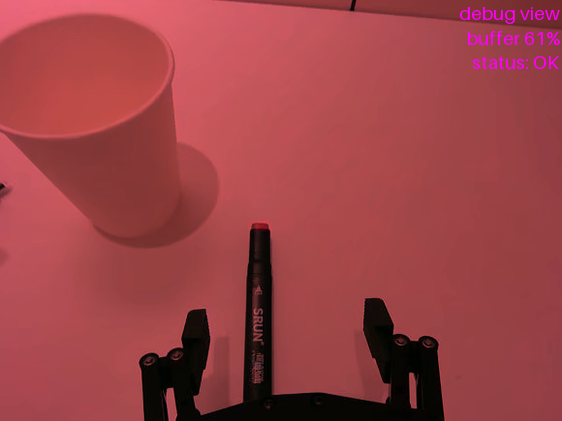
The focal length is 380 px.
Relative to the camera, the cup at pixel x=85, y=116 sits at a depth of 229 mm.
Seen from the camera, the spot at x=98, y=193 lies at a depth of 205 mm.
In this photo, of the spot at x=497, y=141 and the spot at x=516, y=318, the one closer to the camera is the spot at x=516, y=318.
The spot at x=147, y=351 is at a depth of 231 mm.
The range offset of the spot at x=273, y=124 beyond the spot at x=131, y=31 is 131 mm.
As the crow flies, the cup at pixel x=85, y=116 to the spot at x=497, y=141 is 335 mm.
